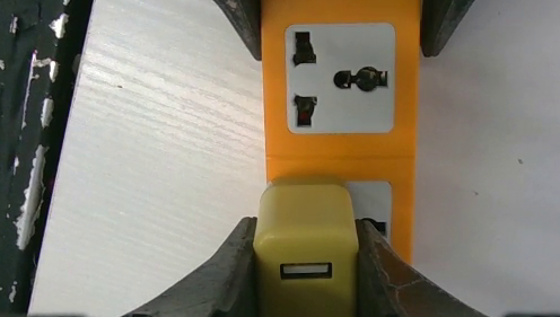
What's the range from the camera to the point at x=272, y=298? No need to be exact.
About 12cm
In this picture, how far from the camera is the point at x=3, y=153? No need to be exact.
About 20cm
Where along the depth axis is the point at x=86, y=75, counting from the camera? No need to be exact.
About 19cm
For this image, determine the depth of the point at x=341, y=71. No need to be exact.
About 15cm
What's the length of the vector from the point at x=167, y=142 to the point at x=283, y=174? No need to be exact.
About 6cm
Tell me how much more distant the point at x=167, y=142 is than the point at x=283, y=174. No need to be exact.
About 4cm
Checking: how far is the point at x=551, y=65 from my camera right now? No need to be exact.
About 17cm
